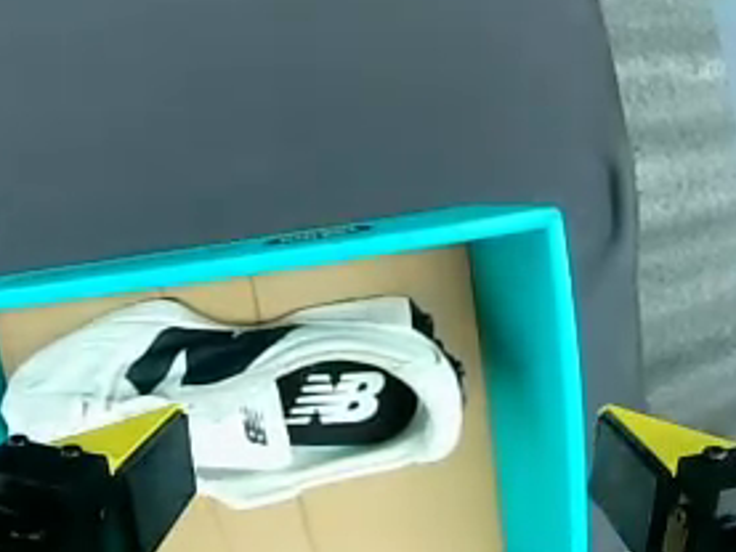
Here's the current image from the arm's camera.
Input: Quick one: how much further out is the point at <272, 192> than the point at <205, 341>?
Output: 0.055 metres farther.
